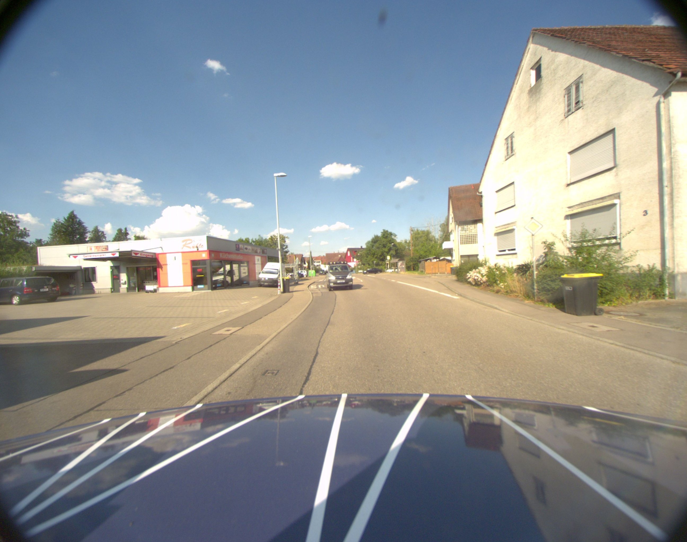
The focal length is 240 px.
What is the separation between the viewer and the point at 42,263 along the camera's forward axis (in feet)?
74.0

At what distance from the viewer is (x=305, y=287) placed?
79.9 ft

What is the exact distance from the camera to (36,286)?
49.8ft

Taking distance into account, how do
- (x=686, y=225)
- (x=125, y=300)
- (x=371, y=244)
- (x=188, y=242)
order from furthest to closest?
(x=371, y=244), (x=188, y=242), (x=125, y=300), (x=686, y=225)

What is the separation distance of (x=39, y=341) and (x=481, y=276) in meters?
17.3

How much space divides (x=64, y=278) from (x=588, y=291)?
117 feet

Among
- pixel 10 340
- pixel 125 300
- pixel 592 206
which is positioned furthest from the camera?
pixel 125 300

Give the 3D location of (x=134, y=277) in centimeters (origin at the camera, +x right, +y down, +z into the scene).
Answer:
(-1923, 35, 2208)

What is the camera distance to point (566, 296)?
6.47 m

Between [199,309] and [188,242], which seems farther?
[188,242]

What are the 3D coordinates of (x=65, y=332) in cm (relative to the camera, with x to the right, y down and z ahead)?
(-864, 181, 745)

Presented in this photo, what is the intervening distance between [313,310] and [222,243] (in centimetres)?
1655

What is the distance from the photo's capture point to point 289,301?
13069mm

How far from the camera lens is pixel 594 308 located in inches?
241

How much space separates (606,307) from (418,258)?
40155mm

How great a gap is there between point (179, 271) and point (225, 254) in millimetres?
3593

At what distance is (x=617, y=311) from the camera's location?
6.84m

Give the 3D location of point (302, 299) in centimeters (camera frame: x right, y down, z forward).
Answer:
(-244, 147, 1393)

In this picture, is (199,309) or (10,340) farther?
(199,309)

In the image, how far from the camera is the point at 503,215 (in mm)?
14957

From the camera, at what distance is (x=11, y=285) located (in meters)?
14.4

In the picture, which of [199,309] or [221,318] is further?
[199,309]

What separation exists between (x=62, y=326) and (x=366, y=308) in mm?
10842
